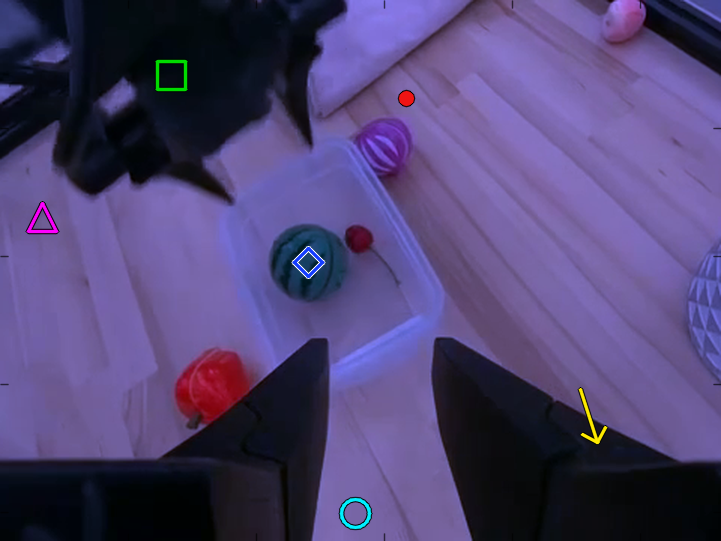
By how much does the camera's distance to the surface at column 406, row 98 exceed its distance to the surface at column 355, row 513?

5.5 inches

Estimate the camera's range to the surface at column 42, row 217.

21.6 inches

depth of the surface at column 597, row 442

2.5 inches

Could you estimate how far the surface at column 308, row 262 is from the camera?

14.6 inches

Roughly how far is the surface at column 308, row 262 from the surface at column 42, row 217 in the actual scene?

14.9 inches

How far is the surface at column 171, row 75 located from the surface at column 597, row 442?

8.4 inches

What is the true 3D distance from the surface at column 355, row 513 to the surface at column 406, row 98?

14.4 inches

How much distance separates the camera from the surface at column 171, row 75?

8.2 inches

